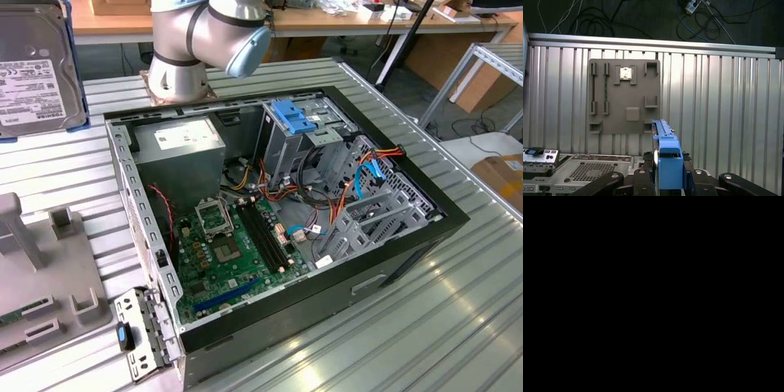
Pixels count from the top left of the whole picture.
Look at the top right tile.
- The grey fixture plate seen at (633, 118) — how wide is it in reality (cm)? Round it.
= 20
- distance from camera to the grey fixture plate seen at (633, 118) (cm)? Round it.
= 47
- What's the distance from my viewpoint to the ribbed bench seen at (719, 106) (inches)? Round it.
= 20
